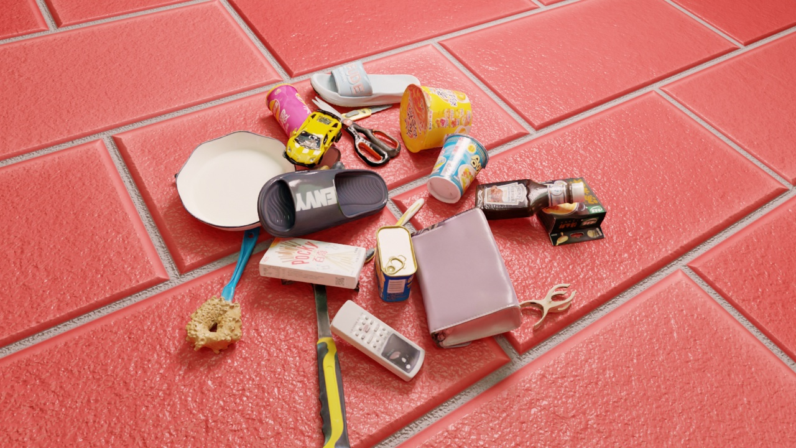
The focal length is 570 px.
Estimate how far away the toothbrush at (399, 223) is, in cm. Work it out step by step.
Opposite edges: (423, 199), (365, 258)
Actual size across the line of sight: about 15.1 cm
Size in the image = sqrt((423 - 365)^2 + (258 - 199)^2) = 83 px
Depth = focal length * actual size / size in the image = 570 * 15.1 / 83 = 103.7 cm
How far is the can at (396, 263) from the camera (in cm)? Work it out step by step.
Opposite edges: (391, 225), (400, 301)
Actual size across the line of sight: about 12.5 cm
Size in the image = sqrt((400 - 391)^2 + (301 - 225)^2) = 77 px
Depth = focal length * actual size / size in the image = 570 * 12.5 / 77 = 92.5 cm
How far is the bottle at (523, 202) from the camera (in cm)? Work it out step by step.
Opposite edges: (475, 202), (584, 193)
Actual size across the line of sight: about 20.1 cm
Size in the image = sqrt((584 - 475)^2 + (202 - 193)^2) = 109 px
Depth = focal length * actual size / size in the image = 570 * 20.1 / 109 = 105.1 cm
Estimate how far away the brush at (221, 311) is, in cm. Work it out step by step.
Opposite edges: (260, 228), (187, 341)
Actual size across the line of sight: about 21.5 cm
Size in the image = sqrt((260 - 187)^2 + (341 - 228)^2) = 135 px
Depth = focal length * actual size / size in the image = 570 * 21.5 / 135 = 90.8 cm
